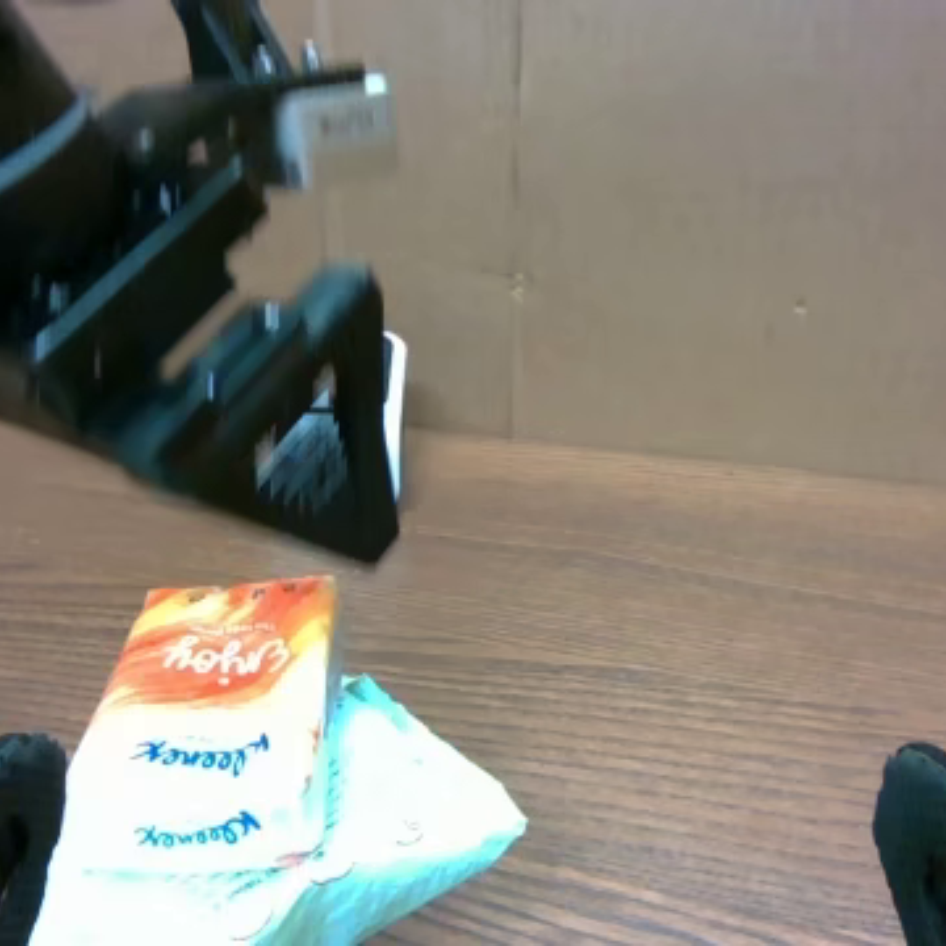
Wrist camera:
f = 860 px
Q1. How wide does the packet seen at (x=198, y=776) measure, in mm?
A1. 51 millimetres.

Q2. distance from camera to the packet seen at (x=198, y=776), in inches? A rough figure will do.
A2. 7 inches.

